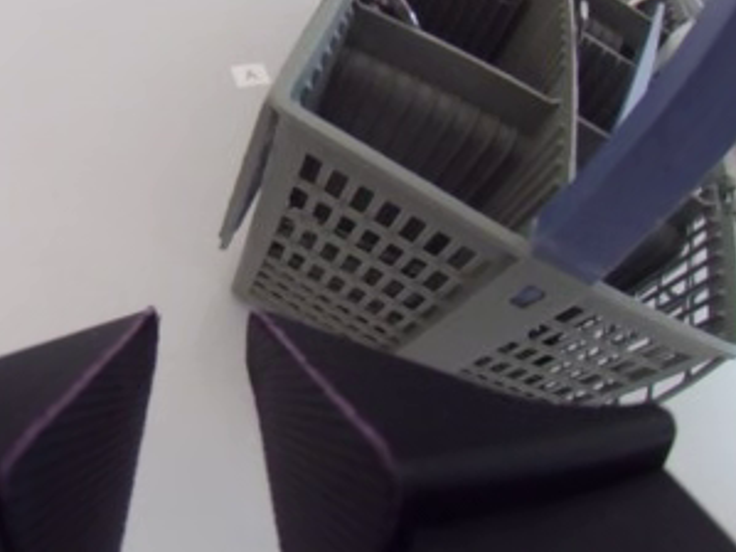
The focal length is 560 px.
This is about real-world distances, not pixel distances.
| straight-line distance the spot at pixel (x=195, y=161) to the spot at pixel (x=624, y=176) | 18.8 centimetres. |
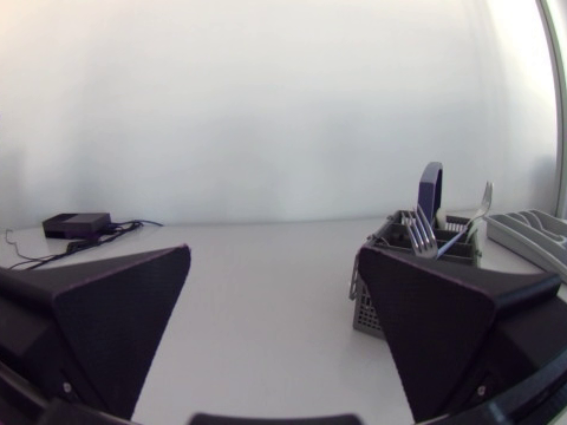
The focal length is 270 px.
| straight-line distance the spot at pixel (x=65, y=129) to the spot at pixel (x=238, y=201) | 70.4 centimetres. |
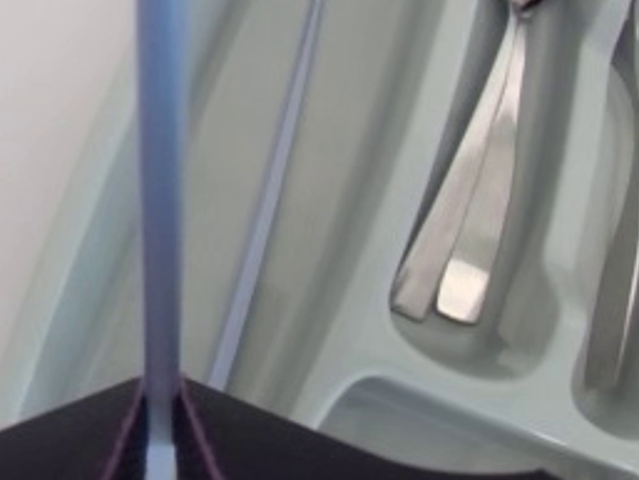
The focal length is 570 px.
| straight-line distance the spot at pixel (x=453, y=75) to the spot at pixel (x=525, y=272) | 7.1 centimetres. |
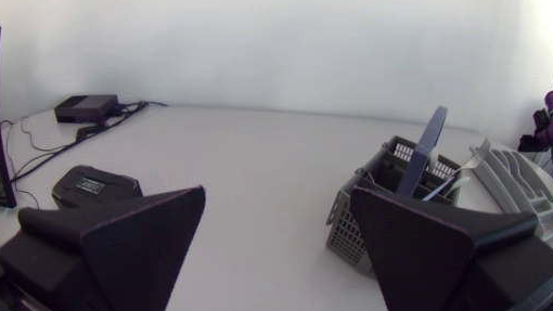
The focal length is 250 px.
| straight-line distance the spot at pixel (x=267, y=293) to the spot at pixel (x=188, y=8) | 71.8 centimetres. |
